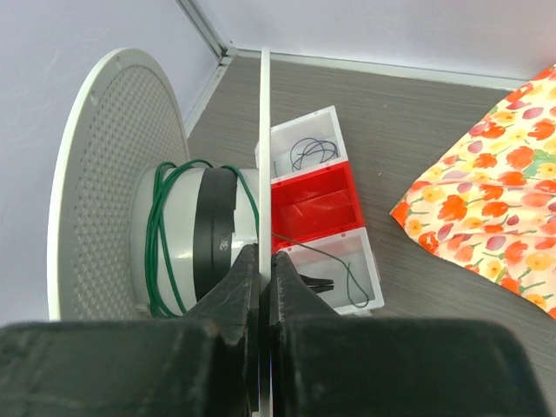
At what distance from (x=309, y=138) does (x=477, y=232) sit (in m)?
0.34

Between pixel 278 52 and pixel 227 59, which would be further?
pixel 227 59

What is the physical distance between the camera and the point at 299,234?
693 mm

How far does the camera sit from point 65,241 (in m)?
0.12

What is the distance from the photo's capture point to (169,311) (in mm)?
172

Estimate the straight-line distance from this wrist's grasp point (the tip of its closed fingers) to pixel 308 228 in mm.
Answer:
546

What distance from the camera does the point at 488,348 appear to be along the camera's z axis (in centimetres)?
3.4

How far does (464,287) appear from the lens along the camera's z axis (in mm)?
561

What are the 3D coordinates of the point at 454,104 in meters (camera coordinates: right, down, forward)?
(0.319, -0.187, 0.680)

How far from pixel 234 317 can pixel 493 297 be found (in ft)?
1.88

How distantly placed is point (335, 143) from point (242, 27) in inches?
15.66

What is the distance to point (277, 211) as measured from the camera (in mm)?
710

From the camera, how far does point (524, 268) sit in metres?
0.53

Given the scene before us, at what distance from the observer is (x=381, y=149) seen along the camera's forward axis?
70.1cm

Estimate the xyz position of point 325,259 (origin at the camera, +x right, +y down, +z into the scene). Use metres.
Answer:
(0.082, 0.089, 0.656)

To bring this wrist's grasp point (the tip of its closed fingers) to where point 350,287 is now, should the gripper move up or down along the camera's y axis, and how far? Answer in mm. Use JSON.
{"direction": "down", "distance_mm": 111}

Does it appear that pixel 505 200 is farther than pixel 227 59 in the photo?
No

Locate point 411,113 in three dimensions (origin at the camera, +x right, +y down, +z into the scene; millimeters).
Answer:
(250, -178, 706)

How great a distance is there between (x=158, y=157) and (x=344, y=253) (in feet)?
1.60

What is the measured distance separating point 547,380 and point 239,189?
53.1 centimetres

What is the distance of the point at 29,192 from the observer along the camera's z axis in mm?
721

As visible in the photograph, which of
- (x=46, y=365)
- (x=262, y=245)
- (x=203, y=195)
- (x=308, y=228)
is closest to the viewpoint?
(x=46, y=365)

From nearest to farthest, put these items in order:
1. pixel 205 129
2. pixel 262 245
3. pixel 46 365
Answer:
pixel 46 365
pixel 262 245
pixel 205 129

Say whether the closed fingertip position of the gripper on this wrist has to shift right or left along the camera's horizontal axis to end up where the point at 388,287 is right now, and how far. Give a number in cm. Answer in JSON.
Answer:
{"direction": "right", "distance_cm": 18.2}

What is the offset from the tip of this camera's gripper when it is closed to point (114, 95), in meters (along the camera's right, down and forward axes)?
(-0.061, -0.065, 0.001)

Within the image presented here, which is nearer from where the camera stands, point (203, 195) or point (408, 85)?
point (203, 195)
